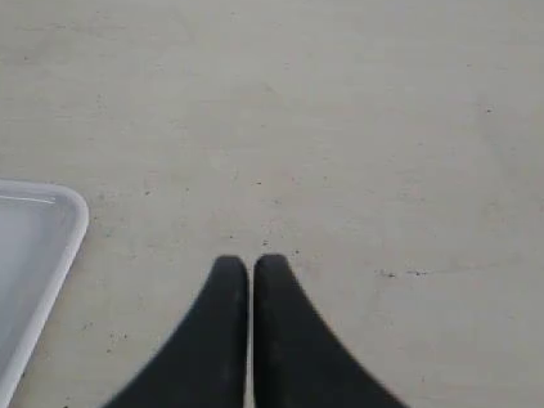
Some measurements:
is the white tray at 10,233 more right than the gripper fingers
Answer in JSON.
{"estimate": false}

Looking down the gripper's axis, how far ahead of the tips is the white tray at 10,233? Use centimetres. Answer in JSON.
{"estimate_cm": 22}

